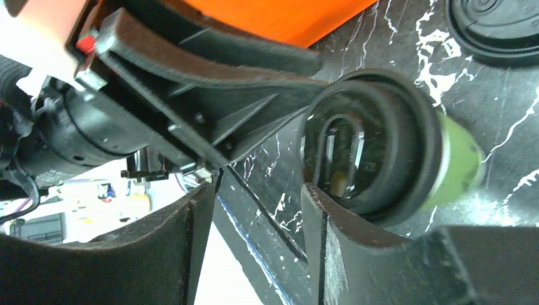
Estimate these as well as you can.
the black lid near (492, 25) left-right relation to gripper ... Right
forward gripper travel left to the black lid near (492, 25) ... 0.079m
